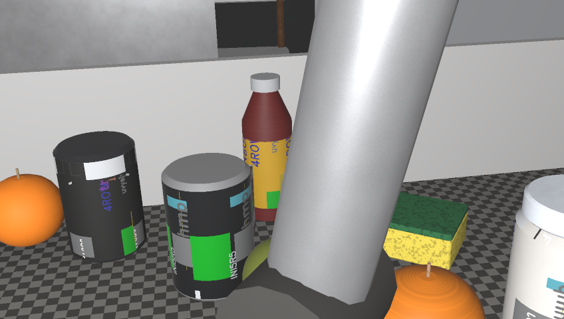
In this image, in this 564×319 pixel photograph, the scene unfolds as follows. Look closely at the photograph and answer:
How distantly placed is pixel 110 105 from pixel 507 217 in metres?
0.58

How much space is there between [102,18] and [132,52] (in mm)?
125

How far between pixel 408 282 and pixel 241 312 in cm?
15.2

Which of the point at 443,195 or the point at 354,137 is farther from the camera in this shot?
the point at 443,195

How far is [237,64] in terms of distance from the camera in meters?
0.91

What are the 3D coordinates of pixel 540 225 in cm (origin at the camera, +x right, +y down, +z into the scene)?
(14.8, 3.8, 34.1)

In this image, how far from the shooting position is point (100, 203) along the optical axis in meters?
0.54

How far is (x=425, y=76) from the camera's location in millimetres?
234

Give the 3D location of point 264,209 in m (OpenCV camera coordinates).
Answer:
(-0.019, 0.053, 0.631)

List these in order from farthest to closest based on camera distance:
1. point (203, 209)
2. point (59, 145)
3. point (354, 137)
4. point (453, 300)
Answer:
point (59, 145)
point (203, 209)
point (453, 300)
point (354, 137)

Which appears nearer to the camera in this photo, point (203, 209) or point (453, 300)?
point (453, 300)

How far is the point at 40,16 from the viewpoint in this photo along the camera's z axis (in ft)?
5.51

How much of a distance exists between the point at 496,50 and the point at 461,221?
50.4cm

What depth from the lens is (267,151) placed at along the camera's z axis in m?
0.61

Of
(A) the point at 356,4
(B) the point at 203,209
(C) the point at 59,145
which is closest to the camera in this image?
(A) the point at 356,4

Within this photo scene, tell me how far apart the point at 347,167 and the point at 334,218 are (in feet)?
0.09

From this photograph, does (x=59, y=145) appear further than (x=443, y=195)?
No

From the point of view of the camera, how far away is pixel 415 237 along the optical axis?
541 millimetres

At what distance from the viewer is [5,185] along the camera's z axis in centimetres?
57.5

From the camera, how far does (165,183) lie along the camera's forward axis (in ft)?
1.56

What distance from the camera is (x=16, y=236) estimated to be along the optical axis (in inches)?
22.42

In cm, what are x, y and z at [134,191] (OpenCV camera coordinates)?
(-14.0, 3.0, 56.4)

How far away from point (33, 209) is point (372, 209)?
416 millimetres
